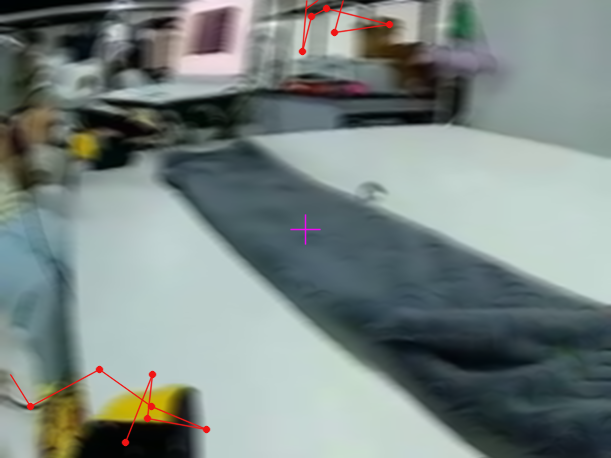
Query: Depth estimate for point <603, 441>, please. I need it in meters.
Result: approximately 0.119 m
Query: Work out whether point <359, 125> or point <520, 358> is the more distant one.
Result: point <359, 125>
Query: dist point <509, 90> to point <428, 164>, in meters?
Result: approximately 2.245 m
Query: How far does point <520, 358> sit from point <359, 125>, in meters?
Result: approximately 2.456 m
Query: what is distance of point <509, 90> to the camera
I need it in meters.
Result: approximately 2.457 m
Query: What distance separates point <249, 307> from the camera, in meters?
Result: approximately 0.293 m
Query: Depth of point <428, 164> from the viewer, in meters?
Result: approximately 0.725 m
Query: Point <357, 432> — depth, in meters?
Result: approximately 0.184 m
